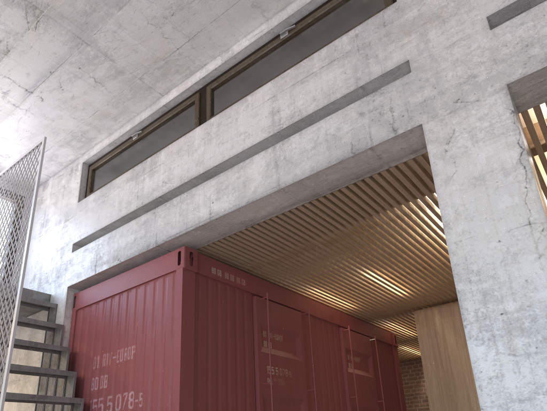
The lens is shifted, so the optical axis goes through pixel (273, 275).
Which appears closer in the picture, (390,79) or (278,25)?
(390,79)

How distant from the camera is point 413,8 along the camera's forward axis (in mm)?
3403

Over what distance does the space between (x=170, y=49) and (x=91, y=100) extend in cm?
122

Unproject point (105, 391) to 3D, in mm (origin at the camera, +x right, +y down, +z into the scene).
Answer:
(-1684, 1153, 4696)

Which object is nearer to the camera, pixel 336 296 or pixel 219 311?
pixel 219 311

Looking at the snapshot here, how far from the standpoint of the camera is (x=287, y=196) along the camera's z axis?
387cm

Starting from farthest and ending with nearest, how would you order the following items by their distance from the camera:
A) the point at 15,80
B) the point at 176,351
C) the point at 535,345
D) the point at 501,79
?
the point at 15,80 → the point at 176,351 → the point at 501,79 → the point at 535,345

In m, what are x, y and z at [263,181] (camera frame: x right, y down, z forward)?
(-0.08, -0.79, 3.90)

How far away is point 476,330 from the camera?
254cm

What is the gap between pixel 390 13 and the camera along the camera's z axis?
3.53 metres

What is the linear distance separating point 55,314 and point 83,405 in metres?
1.34

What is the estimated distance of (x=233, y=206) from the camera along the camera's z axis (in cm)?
405

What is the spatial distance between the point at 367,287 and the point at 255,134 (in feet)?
8.96

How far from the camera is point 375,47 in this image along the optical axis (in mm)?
3528

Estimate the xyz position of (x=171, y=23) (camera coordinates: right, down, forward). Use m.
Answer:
(-0.96, -2.39, 4.44)

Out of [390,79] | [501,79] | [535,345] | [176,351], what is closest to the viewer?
[535,345]

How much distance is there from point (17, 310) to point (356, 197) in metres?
2.96

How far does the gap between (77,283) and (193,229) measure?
1.93 meters

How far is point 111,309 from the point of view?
5024mm

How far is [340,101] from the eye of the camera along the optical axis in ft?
12.0

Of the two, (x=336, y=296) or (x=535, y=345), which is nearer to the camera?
(x=535, y=345)

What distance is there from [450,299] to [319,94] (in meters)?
4.10

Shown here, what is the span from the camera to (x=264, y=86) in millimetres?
4232
